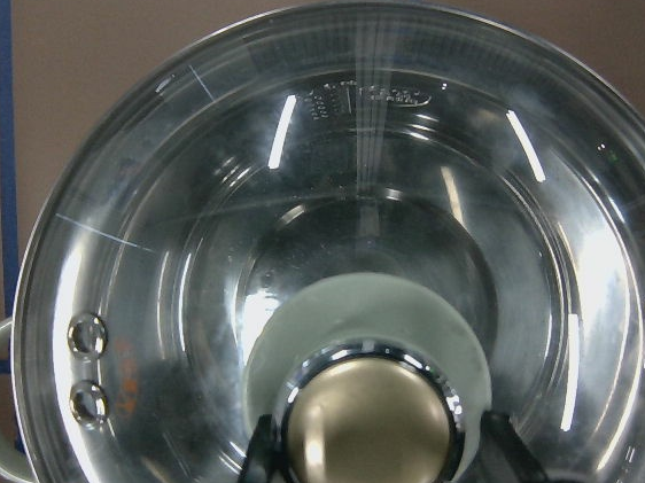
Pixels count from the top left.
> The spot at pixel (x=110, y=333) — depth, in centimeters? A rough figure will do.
approx. 20 centimeters
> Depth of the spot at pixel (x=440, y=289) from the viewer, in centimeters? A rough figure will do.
approx. 27 centimeters
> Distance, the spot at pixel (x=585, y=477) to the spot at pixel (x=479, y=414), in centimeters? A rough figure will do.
approx. 9 centimeters
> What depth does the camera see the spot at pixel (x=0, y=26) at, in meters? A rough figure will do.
approx. 0.32 meters
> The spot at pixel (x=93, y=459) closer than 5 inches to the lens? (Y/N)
N
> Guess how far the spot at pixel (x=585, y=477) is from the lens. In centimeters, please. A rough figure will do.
approx. 20 centimeters
